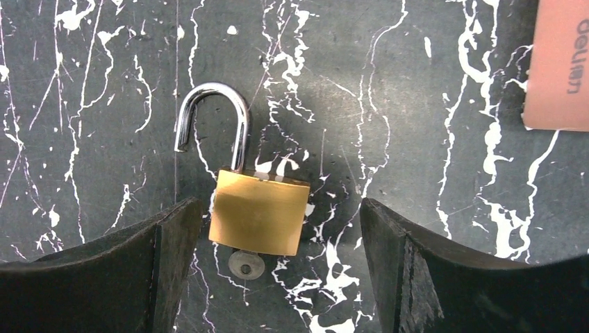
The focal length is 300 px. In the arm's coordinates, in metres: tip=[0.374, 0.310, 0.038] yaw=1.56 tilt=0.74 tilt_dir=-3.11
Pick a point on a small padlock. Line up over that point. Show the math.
Small padlock: pixel (260, 199)
Spot straight below the gripper: (279, 203)
Offset right in the picture ≈ -0.009 m
Offset up in the picture ≈ 0.002 m
Picture right, in the arm's axes = (cos(yaw), sin(yaw)) = (cos(1.56), sin(1.56)) = (0.011, 1.000)
Picture up, in the arm's axes = (-sin(yaw), cos(yaw)) = (-1.000, 0.011)
Move = offset right · picture right + offset up · picture up = -0.009 · (0.011, 1.000) + 0.002 · (-1.000, 0.011) = (-0.002, -0.009) m
Target = tip + move = (0.374, 0.310) + (-0.002, -0.009) = (0.372, 0.301) m
Distance to move = √((-0.002)² + (-0.009)²) = 0.009 m
Lined up already (within 0.02 m)? 0.009 < 0.02, so yes
